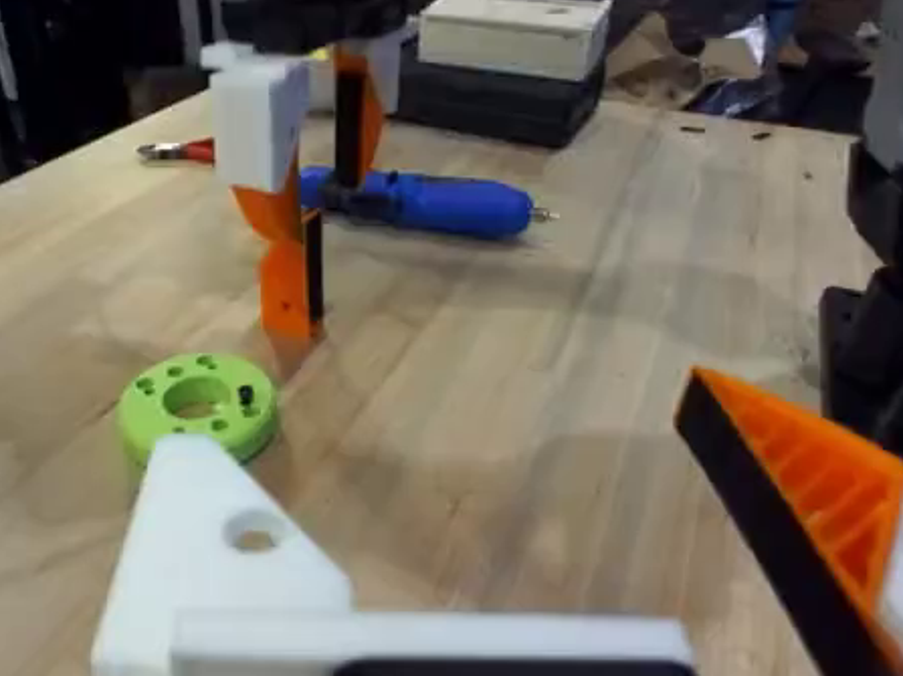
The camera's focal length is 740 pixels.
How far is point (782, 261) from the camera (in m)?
0.587
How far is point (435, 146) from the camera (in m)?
0.789
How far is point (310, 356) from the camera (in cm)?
48.4
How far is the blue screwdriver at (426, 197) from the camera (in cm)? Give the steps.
Actual size ≈ 4.3 cm
Opposite edges: (422, 228), (429, 176)
Size in pixels = √((429 - 422)² + (228 - 176)²) = 52 px
Depth = focal length × actual size / size in pixels = 740 × 4.3 / 52 = 61.2 cm
